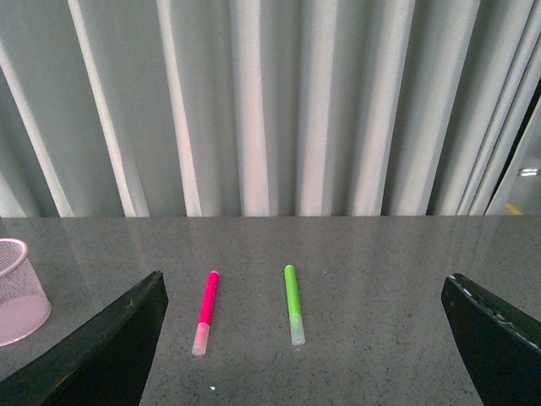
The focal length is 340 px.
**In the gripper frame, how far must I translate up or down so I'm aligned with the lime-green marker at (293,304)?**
down: 26.5 centimeters

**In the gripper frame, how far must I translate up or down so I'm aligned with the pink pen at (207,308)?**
down: 26.7 centimeters

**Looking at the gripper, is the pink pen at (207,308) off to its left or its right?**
left

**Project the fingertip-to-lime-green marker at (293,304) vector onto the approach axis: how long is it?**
24.5 centimeters

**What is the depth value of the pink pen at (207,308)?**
44.2 centimeters

